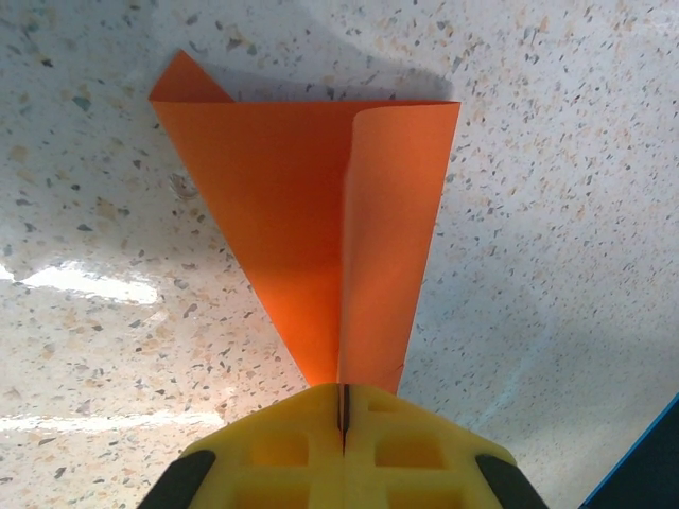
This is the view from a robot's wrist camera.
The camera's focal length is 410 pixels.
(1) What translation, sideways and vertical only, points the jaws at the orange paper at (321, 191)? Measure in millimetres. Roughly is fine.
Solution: left: 7, then up: 37
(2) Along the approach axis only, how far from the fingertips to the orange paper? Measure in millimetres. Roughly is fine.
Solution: 40
